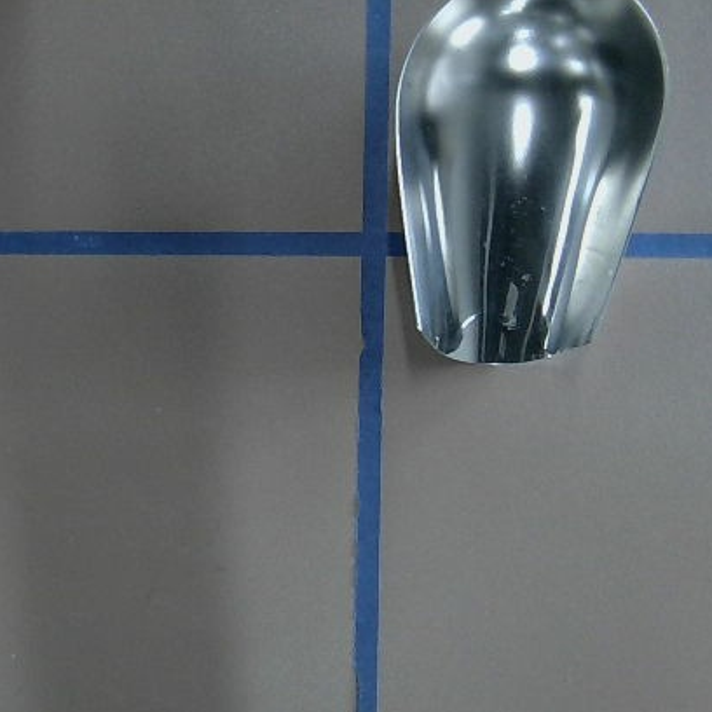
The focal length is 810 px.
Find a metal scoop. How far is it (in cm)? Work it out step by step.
Location: (533, 82)
Opposite edges: (397, 152), (651, 152)
Size in the image = 651 - 397 = 254 px
True size ≈ 9.4 cm
Depth = focal length × true size / size in the image = 810 × 9.4 / 254 = 30.0 cm
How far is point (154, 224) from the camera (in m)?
0.34
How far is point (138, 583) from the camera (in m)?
0.35
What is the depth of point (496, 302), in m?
0.32
